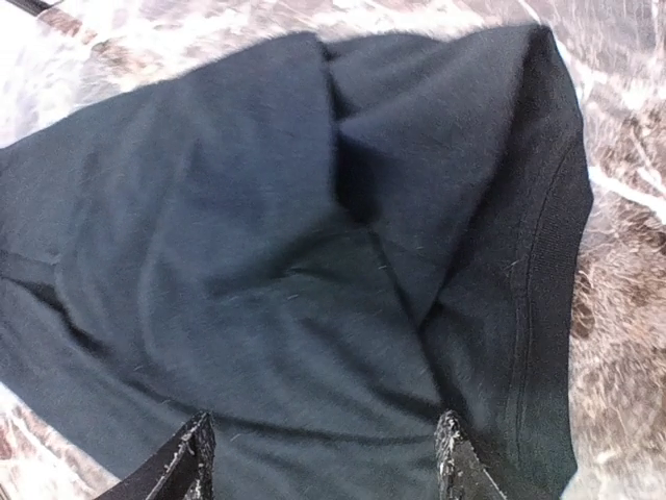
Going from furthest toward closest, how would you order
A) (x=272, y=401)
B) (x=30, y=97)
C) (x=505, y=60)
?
(x=30, y=97)
(x=272, y=401)
(x=505, y=60)

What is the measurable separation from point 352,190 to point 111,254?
5.93 inches

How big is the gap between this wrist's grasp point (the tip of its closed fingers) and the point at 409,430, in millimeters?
52

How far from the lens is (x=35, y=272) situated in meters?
0.245

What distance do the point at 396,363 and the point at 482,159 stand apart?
83mm

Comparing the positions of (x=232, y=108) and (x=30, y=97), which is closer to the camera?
(x=232, y=108)

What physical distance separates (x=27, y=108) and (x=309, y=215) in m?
0.430

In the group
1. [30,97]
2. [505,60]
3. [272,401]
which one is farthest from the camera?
[30,97]

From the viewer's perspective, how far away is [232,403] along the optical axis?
0.155 m

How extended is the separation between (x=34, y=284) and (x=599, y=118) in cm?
41.0

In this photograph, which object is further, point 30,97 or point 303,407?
point 30,97

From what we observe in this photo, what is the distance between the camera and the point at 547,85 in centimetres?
12.4

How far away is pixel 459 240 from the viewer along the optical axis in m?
0.130

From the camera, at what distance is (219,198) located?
0.156 metres

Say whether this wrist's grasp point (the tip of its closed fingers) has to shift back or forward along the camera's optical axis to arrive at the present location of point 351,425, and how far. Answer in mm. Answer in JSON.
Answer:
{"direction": "forward", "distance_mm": 42}

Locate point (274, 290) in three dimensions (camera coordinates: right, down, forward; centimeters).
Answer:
(-2.1, 1.7, 15.2)

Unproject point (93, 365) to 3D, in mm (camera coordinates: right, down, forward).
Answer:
(-154, 76, 195)

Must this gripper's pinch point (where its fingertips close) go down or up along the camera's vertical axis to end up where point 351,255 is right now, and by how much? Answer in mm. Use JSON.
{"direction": "up", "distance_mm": 50}

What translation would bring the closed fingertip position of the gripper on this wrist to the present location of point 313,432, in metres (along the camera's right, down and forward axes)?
(-0.005, 0.027, 0.048)

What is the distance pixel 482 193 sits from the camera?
0.403ft

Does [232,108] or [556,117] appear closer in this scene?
[556,117]

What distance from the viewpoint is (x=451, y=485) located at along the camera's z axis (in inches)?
3.08

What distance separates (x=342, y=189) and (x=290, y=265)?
3.8cm

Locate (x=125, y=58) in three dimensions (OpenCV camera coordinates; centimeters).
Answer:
(-16.4, -15.8, 23.4)

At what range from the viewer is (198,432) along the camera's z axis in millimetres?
80

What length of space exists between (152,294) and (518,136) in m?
0.190

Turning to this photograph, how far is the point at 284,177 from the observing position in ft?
0.468
